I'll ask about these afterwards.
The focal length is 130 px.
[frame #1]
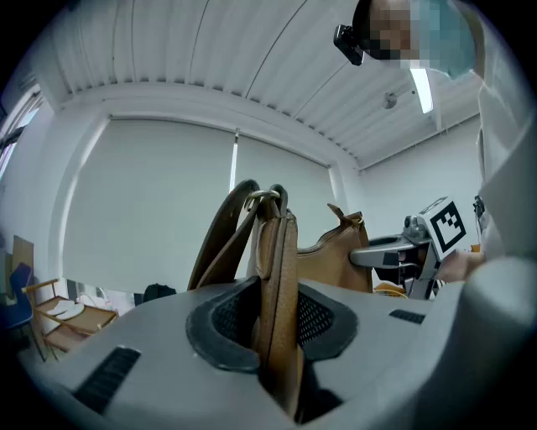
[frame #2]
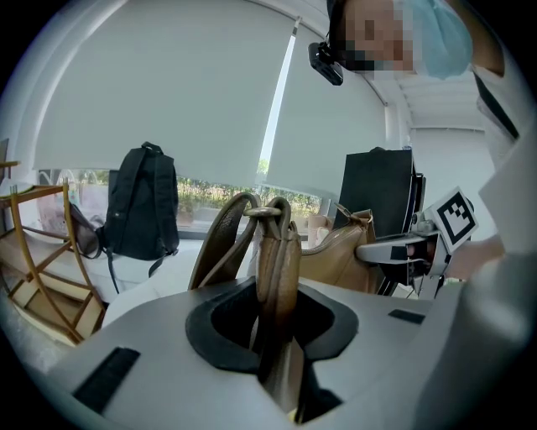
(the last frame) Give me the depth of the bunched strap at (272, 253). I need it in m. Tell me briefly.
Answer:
0.08 m or so.
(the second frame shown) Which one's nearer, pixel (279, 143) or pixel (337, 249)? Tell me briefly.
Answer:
Should be pixel (337, 249).
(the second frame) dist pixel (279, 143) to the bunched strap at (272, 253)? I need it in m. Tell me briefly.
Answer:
Looks like 0.77 m.
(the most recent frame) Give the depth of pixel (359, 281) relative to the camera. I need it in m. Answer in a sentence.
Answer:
It's about 0.16 m away.
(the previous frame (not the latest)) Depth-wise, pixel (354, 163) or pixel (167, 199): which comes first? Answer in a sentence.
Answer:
Pretty sure it's pixel (167, 199).
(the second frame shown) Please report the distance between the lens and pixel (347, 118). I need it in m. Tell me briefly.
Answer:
Maybe 0.90 m.
